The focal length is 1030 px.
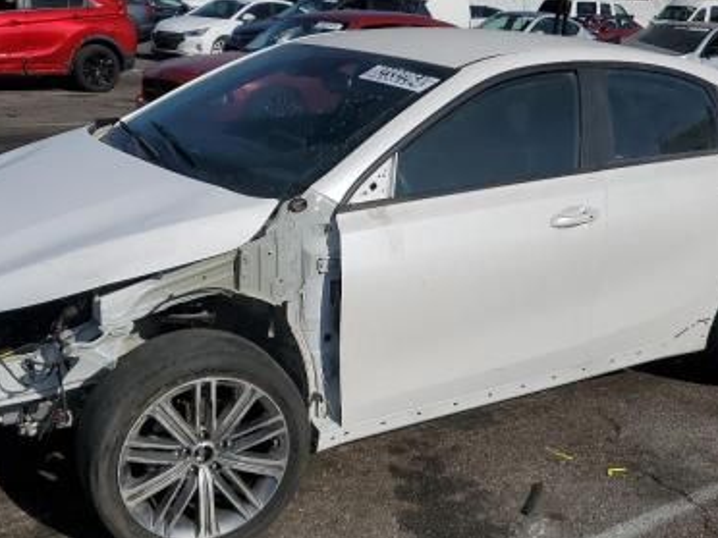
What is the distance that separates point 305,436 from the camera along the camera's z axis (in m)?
3.44

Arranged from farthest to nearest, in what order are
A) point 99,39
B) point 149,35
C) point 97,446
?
1. point 149,35
2. point 99,39
3. point 97,446

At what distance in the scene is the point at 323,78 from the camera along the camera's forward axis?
428 centimetres

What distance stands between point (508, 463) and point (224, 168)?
1.63 metres

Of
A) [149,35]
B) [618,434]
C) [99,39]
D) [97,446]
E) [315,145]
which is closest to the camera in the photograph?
[97,446]

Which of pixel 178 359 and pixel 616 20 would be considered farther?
pixel 616 20

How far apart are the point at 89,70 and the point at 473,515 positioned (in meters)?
14.5

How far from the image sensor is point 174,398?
10.6 feet

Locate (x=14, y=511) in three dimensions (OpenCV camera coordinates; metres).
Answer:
(-1.21, 0.86, 3.55)

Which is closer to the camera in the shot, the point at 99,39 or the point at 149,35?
the point at 99,39

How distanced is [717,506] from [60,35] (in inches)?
566

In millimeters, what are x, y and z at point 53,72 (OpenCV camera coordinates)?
(-4866, -3126, 16307)

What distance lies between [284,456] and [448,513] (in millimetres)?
709

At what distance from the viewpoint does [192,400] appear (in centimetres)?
327

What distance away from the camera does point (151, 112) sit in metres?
4.54

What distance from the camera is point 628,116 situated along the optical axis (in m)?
4.34

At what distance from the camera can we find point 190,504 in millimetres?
3373

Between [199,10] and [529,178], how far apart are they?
19797mm

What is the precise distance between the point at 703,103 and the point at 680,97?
6.3 inches

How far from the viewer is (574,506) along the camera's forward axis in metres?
3.84

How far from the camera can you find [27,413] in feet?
10.6

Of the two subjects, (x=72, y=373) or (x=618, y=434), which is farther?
(x=618, y=434)

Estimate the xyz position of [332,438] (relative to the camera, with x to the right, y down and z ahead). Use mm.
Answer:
(-92, 599, 3594)
